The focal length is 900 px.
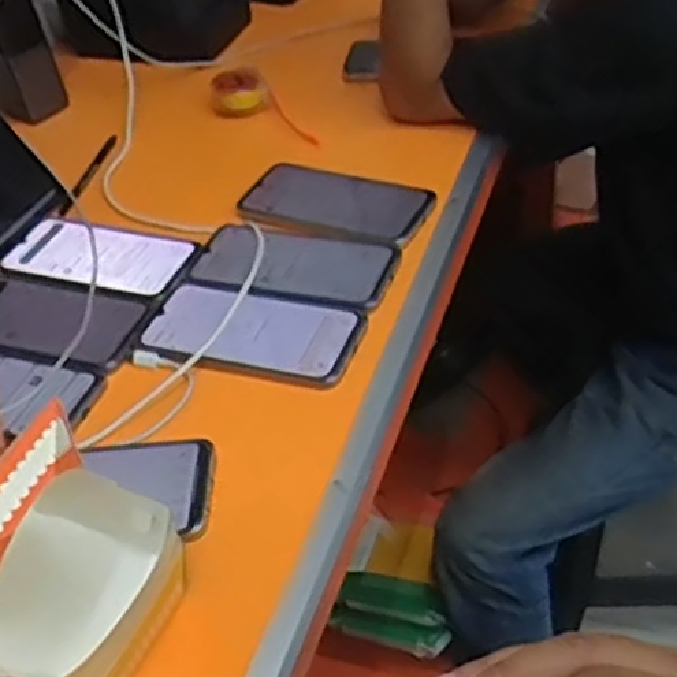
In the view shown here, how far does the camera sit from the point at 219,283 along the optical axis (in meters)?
0.746

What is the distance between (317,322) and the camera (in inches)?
27.78

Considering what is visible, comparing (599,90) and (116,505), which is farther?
(599,90)

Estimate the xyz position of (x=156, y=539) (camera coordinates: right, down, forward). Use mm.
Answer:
(-101, 112, 500)

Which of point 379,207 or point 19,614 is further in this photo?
point 379,207

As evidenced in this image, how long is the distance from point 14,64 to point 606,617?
111.2 cm

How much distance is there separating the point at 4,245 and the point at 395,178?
360 millimetres

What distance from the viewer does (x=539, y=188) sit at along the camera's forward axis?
1208 mm

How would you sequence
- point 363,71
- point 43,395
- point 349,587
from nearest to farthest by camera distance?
point 43,395 < point 363,71 < point 349,587

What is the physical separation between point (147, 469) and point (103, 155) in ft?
1.471

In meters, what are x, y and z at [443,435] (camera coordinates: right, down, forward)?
(0.175, 0.161, 1.467)

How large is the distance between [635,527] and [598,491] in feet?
2.401

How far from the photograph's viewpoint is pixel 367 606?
113.1 cm

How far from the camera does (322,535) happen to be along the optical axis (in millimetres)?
578

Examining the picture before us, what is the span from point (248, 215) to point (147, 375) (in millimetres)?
201

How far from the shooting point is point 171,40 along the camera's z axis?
42.81 inches

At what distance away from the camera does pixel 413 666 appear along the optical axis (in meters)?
1.194

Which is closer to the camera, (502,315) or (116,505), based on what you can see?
(116,505)

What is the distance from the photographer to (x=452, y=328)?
1485 millimetres

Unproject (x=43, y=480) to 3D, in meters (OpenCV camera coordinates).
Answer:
(-0.128, 0.063, 0.398)

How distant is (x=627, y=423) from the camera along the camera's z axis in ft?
3.286

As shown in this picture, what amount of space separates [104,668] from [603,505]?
2.253 feet

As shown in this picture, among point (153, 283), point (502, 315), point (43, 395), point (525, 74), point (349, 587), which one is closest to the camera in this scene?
point (43, 395)
